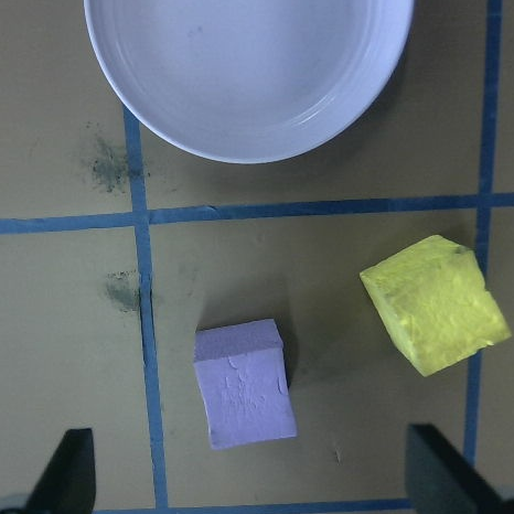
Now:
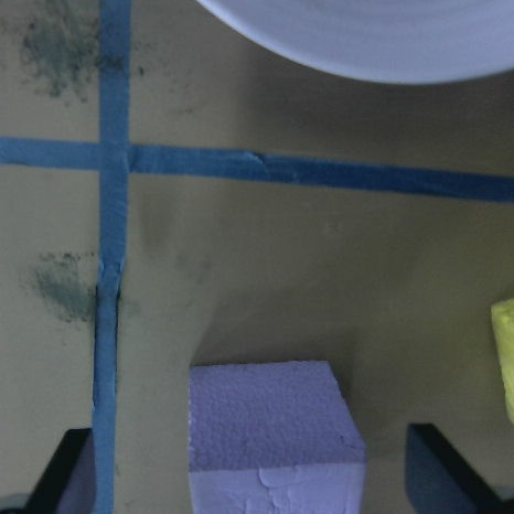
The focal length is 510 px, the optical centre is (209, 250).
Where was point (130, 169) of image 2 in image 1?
[149, 223]
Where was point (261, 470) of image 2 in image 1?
[230, 357]
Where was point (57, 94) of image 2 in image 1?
[110, 191]
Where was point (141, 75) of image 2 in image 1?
[149, 176]
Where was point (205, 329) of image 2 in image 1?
[201, 307]
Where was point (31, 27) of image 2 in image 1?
[96, 162]
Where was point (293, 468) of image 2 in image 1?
[245, 354]
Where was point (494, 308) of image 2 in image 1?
[361, 274]
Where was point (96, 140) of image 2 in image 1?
[131, 211]
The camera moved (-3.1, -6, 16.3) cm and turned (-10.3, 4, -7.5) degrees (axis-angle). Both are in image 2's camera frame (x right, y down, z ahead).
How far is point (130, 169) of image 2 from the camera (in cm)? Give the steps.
In image 1: (149, 223)
Lens distortion: small
Without the rotation = (149, 223) rotated by (10.3, -4, 7.5) degrees = (121, 118)
Shift in y = 118 − 169 = -51 px
Pixels from centre = 118 − 250 = -132 px
Depth = (focal length × move down − pixels from centre × move ahead) / shift = (510 × (-6) − (-132) × 16.3) / (-51) = (-3060 − (-2151.6)) / (-51) = -908.4 / (-51) = 17.8 cm
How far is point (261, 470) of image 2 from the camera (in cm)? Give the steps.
In image 1: (230, 357)
Lens distortion: small
Without the rotation = (230, 357) rotated by (10.3, -4, 7.5) degrees = (186, 263)
Shift in y = 263 − 470 = -207 px
Pixels from centre = 263 − 250 = 13 px
Depth = (focal length × move down − pixels from centre × move ahead) / shift = (510 × (-6) − 13 × 16.3) / (-207) = (-3060 − 211.9) / (-207) = -3271.9 / (-207) = 15.8 cm
